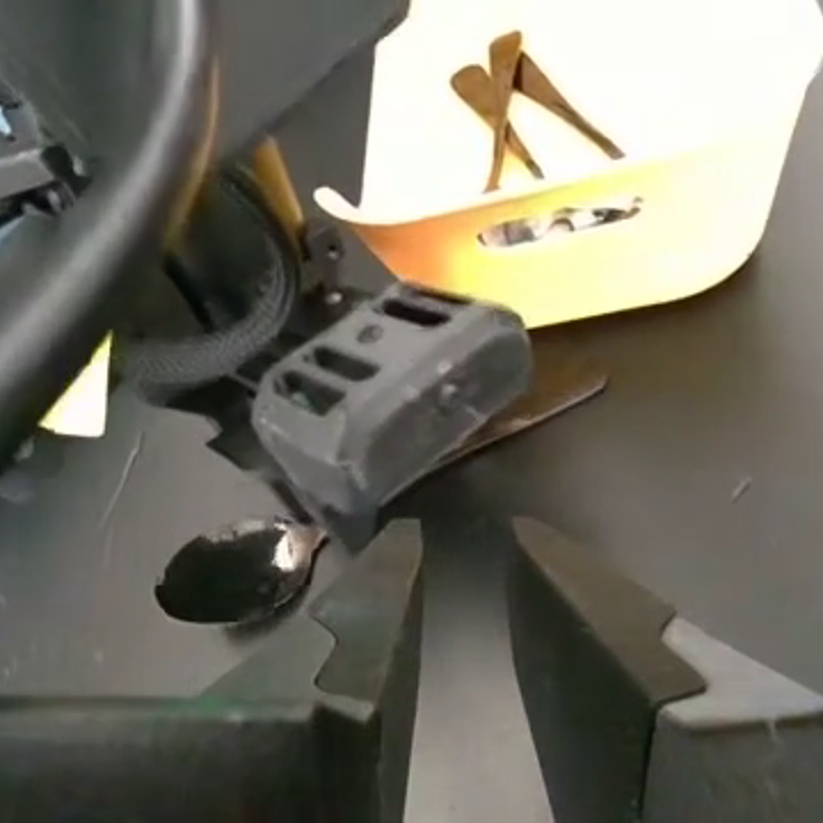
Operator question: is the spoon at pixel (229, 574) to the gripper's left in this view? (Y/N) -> Y
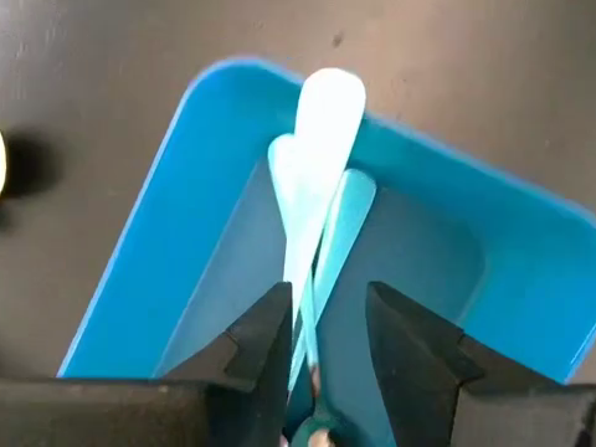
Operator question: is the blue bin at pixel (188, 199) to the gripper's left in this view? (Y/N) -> Y
